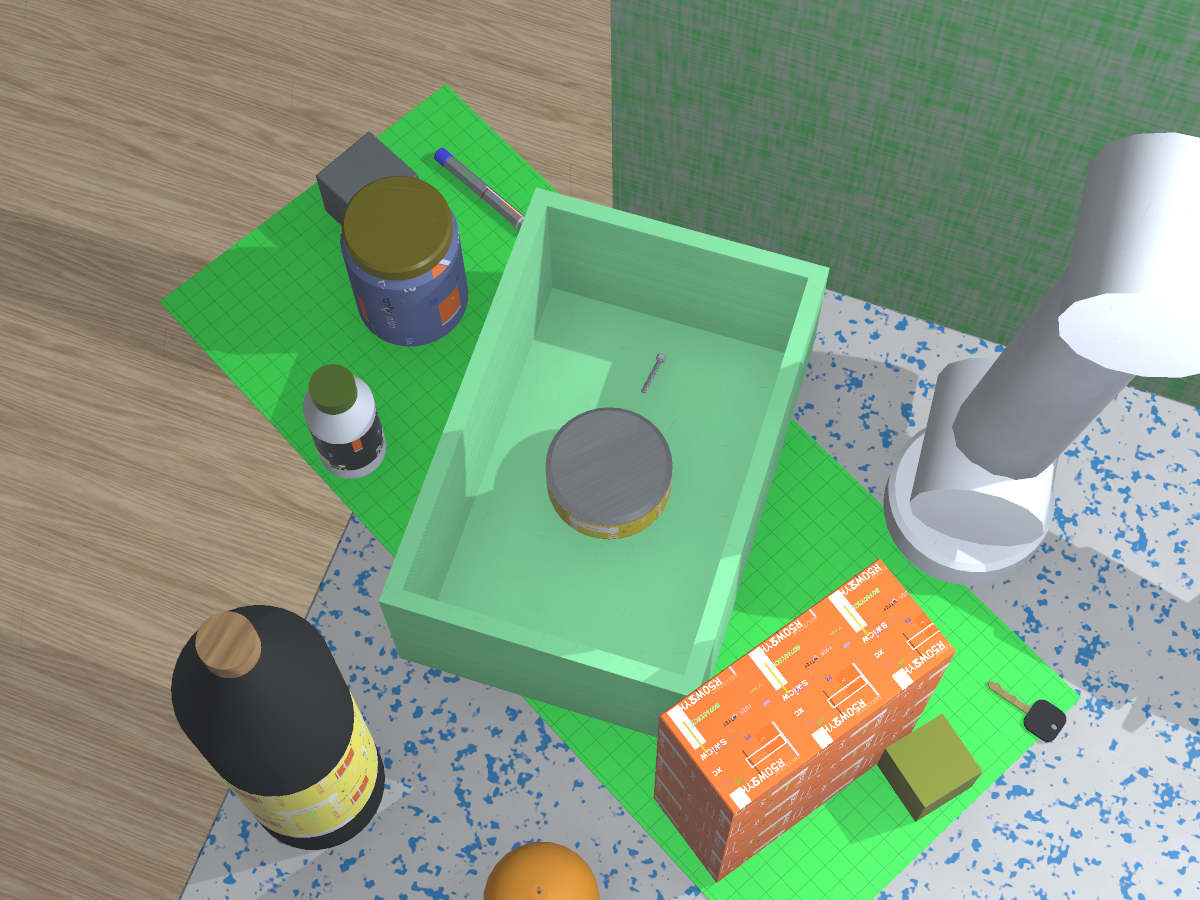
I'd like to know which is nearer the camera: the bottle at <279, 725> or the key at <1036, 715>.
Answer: the bottle
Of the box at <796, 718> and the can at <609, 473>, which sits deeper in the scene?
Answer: the can
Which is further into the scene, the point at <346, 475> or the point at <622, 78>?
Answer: the point at <622, 78>
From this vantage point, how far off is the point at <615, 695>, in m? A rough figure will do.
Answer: about 1.2 metres
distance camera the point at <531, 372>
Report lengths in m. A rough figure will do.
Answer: about 1.4 metres
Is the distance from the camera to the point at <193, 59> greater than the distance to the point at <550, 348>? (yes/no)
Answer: yes
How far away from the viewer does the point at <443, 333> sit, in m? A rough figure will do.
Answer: about 1.4 metres
